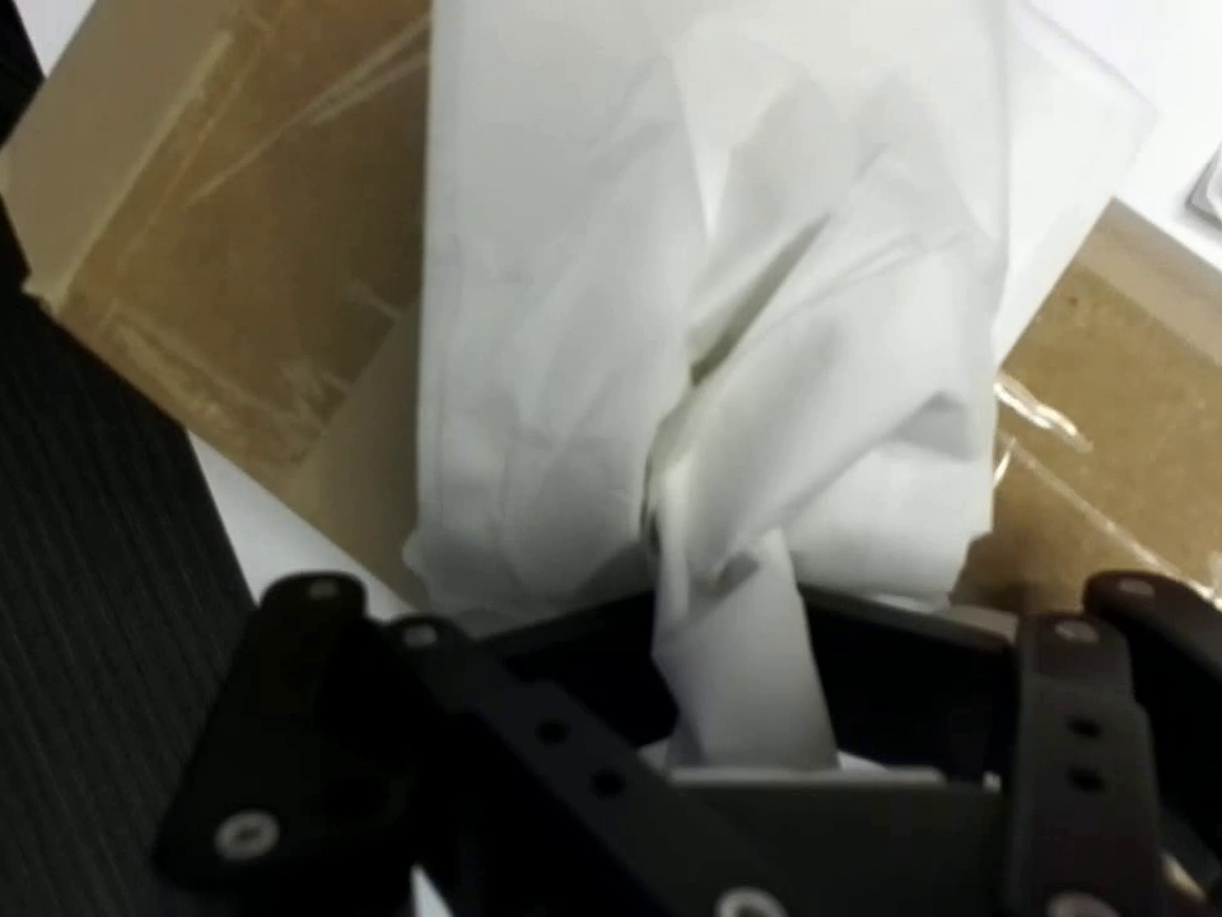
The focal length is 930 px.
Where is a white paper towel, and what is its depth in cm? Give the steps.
Location: (727, 189)
Opposite edges: (422, 361), (989, 388)
Apparent size = sqrt((989 - 422)^2 + (388 - 361)^2) = 568 px
Physical size: about 7.9 cm
Depth = focal length * physical size / apparent size = 930 * 7.9 / 568 = 12.9 cm
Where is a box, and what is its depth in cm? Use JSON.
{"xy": [206, 170], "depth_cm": 17.0}
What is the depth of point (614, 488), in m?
0.128
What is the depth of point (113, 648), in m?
1.059
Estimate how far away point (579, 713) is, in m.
0.093
